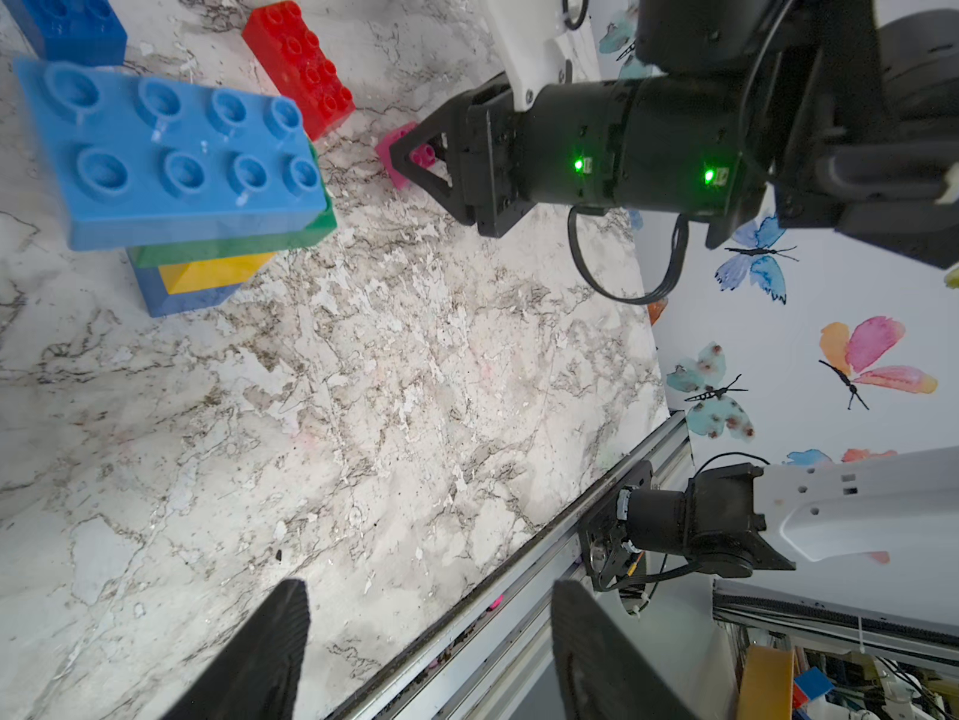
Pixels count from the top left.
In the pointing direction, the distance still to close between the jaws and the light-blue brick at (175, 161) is 4cm.
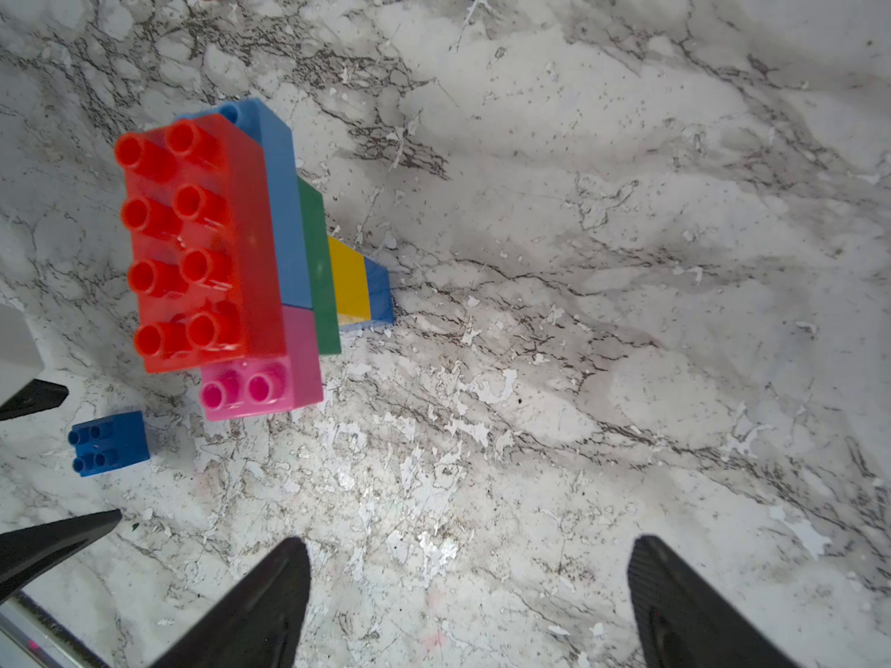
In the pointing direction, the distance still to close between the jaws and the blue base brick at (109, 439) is 12cm.
